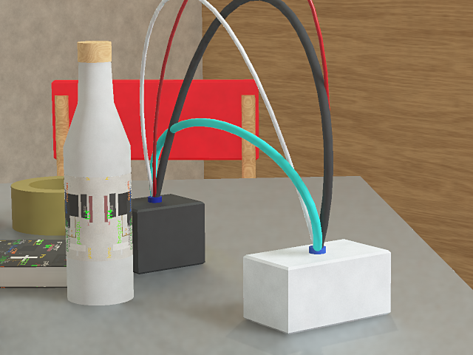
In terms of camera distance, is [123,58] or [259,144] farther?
[123,58]

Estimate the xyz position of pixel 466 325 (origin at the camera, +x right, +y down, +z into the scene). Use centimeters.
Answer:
(19.2, 12.3, 119.1)

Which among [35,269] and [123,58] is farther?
[123,58]

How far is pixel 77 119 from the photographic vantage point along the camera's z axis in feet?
4.130

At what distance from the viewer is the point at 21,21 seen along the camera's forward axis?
496.6cm

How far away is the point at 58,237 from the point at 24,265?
0.235 m

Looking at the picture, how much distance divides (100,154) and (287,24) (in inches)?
155.00

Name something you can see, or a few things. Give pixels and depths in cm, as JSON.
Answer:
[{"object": "bottle", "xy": [97, 188], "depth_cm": 125.2}]

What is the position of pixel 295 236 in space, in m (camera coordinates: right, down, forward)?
(0.064, 0.064, 1.561)

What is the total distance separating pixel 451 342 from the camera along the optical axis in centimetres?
114.1

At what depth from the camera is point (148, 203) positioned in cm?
141.4

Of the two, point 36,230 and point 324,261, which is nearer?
point 324,261

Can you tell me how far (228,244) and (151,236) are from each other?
0.154 m

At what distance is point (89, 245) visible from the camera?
126.1 centimetres

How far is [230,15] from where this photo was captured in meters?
5.366

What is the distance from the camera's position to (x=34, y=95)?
503.5 centimetres

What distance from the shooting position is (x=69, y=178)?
1.261 m
